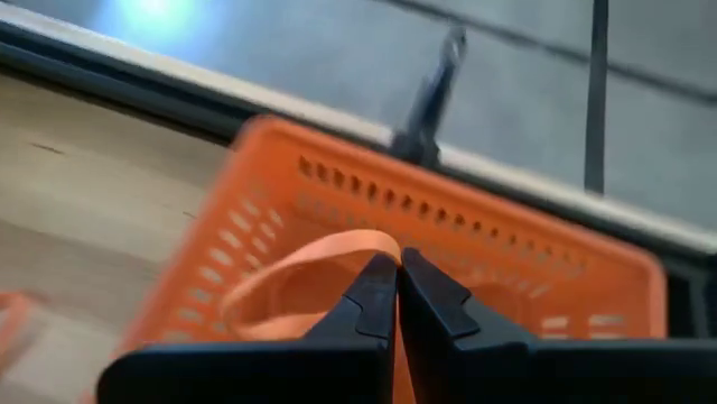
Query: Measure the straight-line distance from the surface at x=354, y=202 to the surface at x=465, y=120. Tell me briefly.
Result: The distance is about 1.205 m.
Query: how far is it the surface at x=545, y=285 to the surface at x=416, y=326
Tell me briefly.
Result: roughly 0.101 m
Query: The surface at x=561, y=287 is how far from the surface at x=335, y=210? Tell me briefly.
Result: About 0.101 m.
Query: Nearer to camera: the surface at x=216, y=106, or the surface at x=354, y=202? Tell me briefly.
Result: The surface at x=354, y=202.
